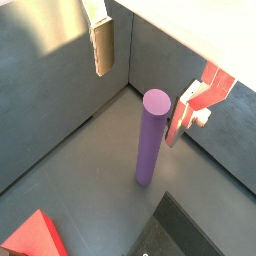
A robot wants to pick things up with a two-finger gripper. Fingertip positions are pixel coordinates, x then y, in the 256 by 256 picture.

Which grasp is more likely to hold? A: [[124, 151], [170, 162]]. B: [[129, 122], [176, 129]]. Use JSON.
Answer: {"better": "B", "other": "misses"}

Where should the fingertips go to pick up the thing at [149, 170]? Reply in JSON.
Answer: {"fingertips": [[132, 117], [173, 129]]}

